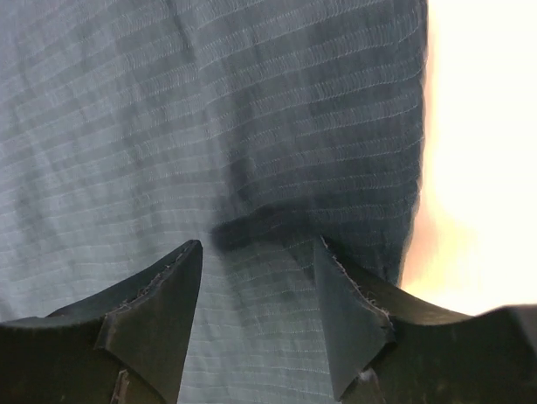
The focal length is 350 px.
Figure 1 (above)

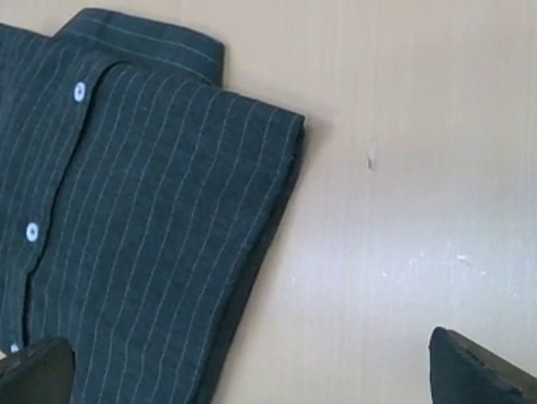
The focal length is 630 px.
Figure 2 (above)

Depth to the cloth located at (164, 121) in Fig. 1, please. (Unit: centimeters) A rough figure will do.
Roughly 15 cm from the viewpoint.
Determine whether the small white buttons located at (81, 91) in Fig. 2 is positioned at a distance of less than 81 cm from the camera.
yes
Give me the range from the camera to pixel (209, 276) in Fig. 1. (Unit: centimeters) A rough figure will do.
17 cm or so.
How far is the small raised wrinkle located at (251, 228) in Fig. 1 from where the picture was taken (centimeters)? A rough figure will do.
I'd say 15 cm.
